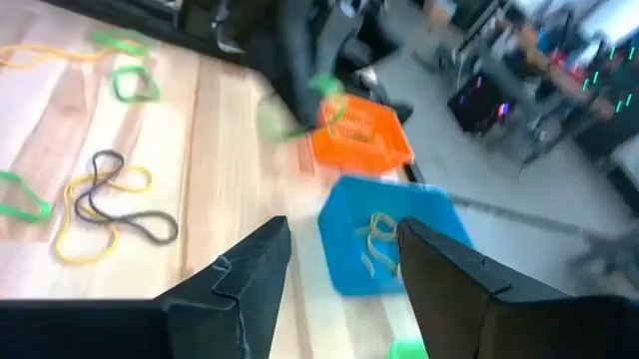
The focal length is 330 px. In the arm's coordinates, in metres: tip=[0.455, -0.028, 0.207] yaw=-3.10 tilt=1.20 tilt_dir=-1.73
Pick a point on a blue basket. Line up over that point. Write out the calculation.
Blue basket: pixel (362, 195)
Where the gripper would land: below the image
Gap right in the image ~ 0.138 m
Gap up in the image ~ 0.210 m
Image right, in the arm's axes = (cos(yaw), sin(yaw)) = (cos(-3.10), sin(-3.10)) = (-0.999, -0.042)
Image up, in the arm's axes = (-sin(yaw), cos(yaw)) = (0.042, -0.999)
Move = gap right * image right + gap up * image up = 0.138 * (-0.999, -0.042) + 0.210 * (0.042, -0.999) = (-0.129, -0.216) m
New position = tip + move = (0.455, -0.028) + (-0.129, -0.216) = (0.326, -0.244) m
Distance to move = sqrt((-0.129)**2 + (-0.216)**2) = 0.252 m
Already lined up (within 0.02 m)? 0.252 >= 0.02, so no
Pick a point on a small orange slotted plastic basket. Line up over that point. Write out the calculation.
Small orange slotted plastic basket: pixel (346, 151)
Where the gripper would land: below the image
Gap right in the image ~ 0.117 m
Gap up in the image ~ 0.280 m
Image right, in the arm's axes = (cos(yaw), sin(yaw)) = (cos(-3.10), sin(-3.10)) = (-0.999, -0.042)
Image up, in the arm's axes = (-sin(yaw), cos(yaw)) = (0.042, -0.999)
Move = gap right * image right + gap up * image up = 0.117 * (-0.999, -0.042) + 0.280 * (0.042, -0.999) = (-0.105, -0.285) m
New position = tip + move = (0.455, -0.028) + (-0.105, -0.285) = (0.350, -0.313) m
Distance to move = sqrt((-0.105)**2 + (-0.285)**2) = 0.304 m
Already lined up (within 0.02 m)? 0.304 >= 0.02, so no
